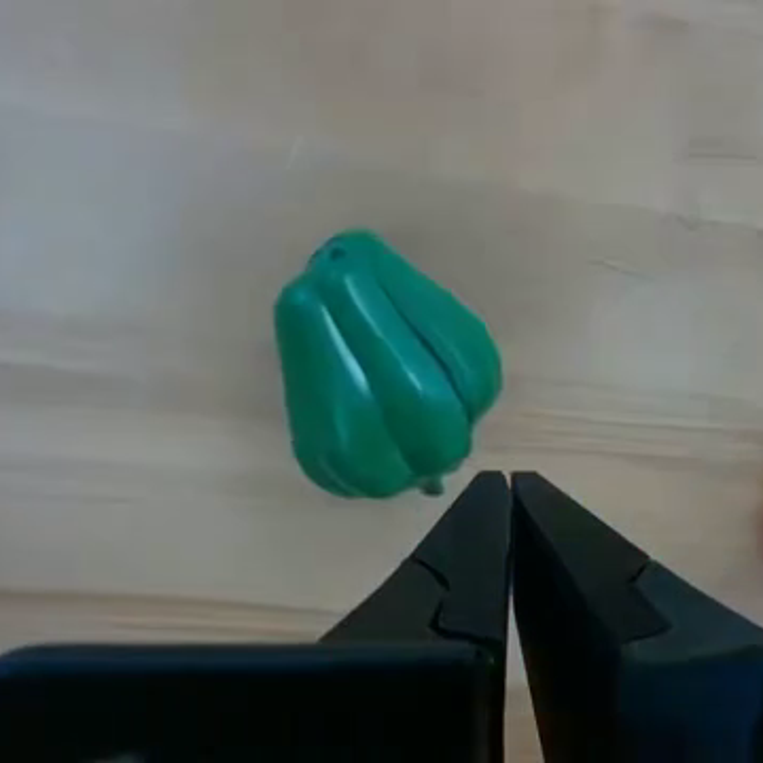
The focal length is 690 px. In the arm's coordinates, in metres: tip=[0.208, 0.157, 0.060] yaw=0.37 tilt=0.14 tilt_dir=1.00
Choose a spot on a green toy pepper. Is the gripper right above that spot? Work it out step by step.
Green toy pepper: at (384, 397)
Where the gripper would land: (490, 443)
Error right in the image ≈ -0.021 m
Error up in the image ≈ 0.011 m
Image right, in the arm's axes = (cos(yaw), sin(yaw)) = (cos(0.37), sin(0.37)) = (0.932, 0.362)
Image up, in the arm's axes = (-sin(yaw), cos(yaw)) = (-0.362, 0.932)
Move = error right · image right + error up · image up = -0.021 · (0.932, 0.362) + 0.011 · (-0.362, 0.932) = (-0.024, 0.003) m
Goal = tip + move = (0.208, 0.157) + (-0.024, 0.003) = (0.184, 0.160) m
Distance to move = √((-0.024)² + 0.003²) = 0.024 m
Lined up (within 0.02 m)? 0.024 ≥ 0.02, so no
